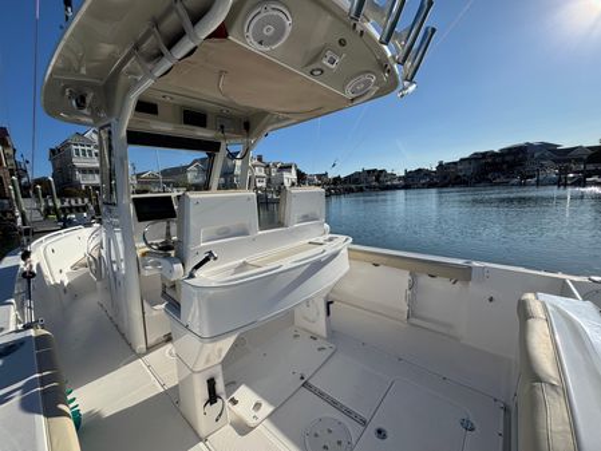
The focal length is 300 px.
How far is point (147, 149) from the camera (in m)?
2.476
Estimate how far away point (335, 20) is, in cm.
134.0
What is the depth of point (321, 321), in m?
2.117
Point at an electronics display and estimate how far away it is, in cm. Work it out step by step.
Location: (154, 208)
Endpoints: (134, 206), (174, 209)
Size in the image = sqrt((174 - 134)^2 + (209 - 206)^2) = 40 px
Physical size: about 36.0 cm
Distance from the camera = focal length * physical size / size in the image = 300 * 36.0 / 40 = 270.0 cm
